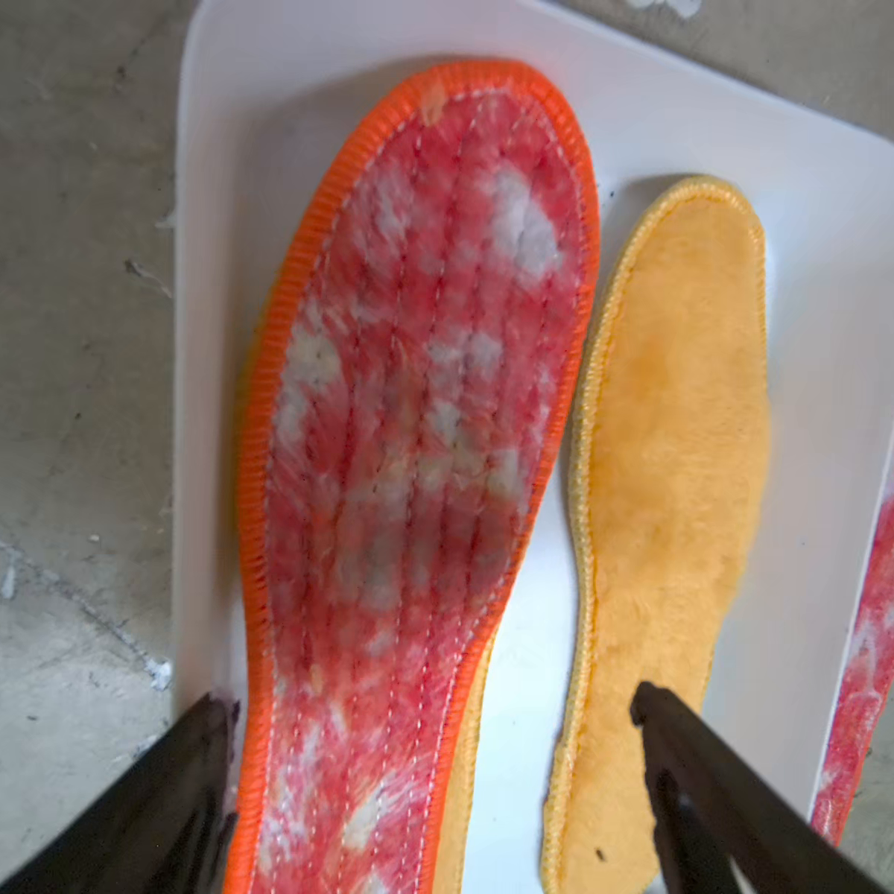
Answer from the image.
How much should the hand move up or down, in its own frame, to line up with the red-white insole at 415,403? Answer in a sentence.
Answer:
It's 4.4 cm up in the gripper's frame.
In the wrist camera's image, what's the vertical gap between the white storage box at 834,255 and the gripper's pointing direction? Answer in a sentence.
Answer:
The white storage box at 834,255 is 6.5 cm up.
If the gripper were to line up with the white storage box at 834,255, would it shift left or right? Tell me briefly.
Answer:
Right.
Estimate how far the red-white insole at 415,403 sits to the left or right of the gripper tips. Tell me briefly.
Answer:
Just about 0.7 cm to the left.
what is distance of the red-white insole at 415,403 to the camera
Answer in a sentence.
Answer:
I'd say 11.2 cm.
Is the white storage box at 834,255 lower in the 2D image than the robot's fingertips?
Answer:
No.
